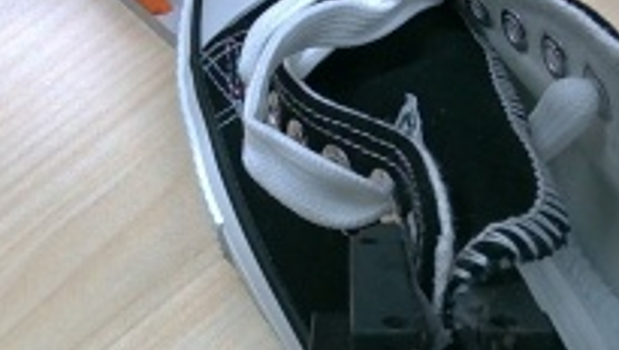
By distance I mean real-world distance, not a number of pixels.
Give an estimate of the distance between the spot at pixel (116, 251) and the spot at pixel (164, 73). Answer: 6.8 cm
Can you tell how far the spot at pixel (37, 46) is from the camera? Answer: 25.9 cm
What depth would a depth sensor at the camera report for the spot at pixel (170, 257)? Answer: 19.3 cm
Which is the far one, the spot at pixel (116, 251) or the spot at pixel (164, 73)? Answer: the spot at pixel (164, 73)
